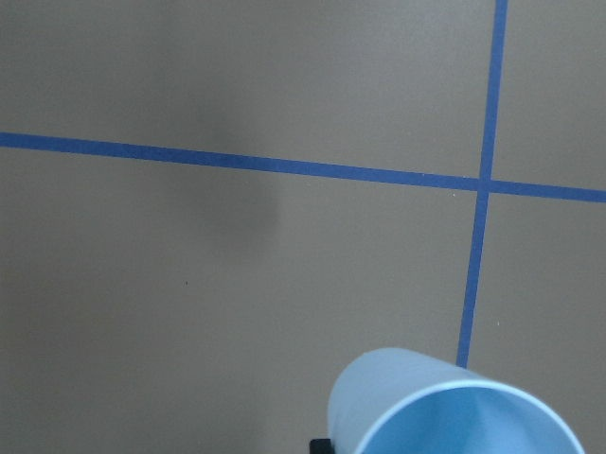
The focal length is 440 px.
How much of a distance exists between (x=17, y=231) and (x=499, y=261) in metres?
0.370

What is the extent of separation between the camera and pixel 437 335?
362mm

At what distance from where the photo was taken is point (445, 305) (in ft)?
1.182

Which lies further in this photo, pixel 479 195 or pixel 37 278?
pixel 479 195

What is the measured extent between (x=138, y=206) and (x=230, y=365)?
141 mm

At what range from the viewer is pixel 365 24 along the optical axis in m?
0.328

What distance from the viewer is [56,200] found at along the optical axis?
1.033 feet

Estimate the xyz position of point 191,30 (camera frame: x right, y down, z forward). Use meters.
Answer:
(-0.079, -0.142, 0.314)

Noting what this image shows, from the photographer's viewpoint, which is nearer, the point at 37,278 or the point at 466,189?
the point at 37,278

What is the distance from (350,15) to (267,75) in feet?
0.251

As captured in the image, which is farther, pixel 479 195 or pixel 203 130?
pixel 479 195

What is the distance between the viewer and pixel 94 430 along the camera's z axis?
13.22 inches

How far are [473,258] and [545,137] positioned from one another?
0.373 feet

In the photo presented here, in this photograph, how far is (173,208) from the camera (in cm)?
32.5

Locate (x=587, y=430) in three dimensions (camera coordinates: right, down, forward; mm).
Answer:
(254, 181, 390)

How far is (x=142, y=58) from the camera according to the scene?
1.022 feet

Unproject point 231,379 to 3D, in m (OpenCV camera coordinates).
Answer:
(-0.056, 0.119, 0.345)

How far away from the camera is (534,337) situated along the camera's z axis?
1.225 feet

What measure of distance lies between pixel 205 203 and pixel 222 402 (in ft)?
0.515

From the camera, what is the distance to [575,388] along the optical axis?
15.11 inches

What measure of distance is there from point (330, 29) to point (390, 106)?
0.072m
